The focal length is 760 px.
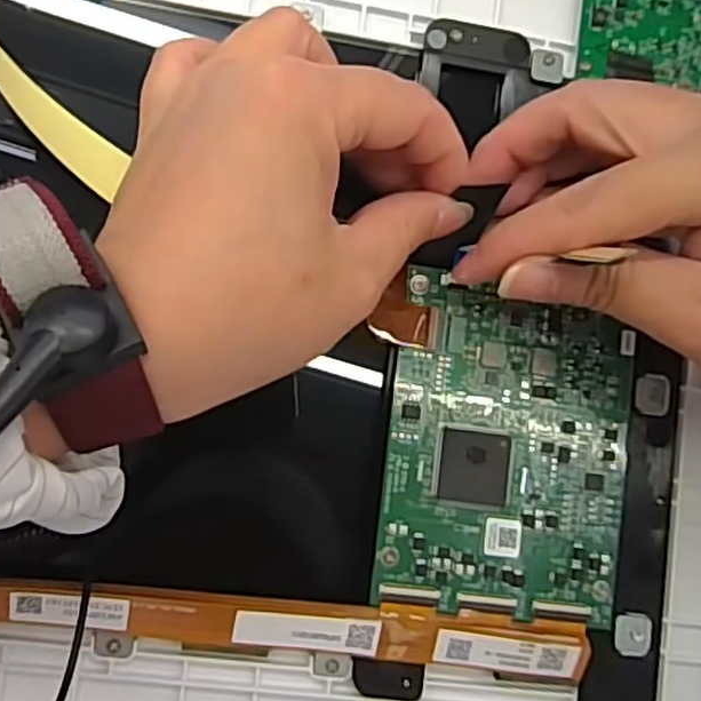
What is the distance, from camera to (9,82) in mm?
187

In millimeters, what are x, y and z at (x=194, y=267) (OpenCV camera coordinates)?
(-32, -17, 151)

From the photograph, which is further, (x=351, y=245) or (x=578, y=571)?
(x=578, y=571)

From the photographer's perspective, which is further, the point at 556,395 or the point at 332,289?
the point at 556,395

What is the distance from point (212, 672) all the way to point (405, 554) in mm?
62

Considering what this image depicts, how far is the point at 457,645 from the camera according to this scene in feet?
0.719

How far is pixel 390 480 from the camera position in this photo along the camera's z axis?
0.216m

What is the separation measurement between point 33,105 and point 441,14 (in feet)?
0.407

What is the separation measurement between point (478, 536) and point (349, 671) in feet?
0.171

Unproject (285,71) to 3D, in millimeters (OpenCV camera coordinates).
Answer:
(-15, -58, 158)

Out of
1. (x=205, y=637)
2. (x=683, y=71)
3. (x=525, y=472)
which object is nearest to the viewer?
(x=205, y=637)

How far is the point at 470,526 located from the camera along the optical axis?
8.66 inches

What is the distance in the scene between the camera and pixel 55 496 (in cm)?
13.7

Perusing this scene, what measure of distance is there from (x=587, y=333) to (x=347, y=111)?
0.349ft

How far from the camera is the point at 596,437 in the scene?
23.0cm

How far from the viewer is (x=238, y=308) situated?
153mm

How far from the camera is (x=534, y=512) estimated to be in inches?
8.85

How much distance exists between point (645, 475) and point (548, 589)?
0.046 metres

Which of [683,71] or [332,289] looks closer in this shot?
[332,289]

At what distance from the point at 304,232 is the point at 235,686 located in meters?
0.130

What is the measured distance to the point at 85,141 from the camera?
0.662 ft

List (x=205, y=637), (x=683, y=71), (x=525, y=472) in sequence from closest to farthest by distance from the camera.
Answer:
(x=205, y=637), (x=525, y=472), (x=683, y=71)

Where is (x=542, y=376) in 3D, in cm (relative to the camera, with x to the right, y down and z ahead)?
(5.3, 0.7, 22.7)
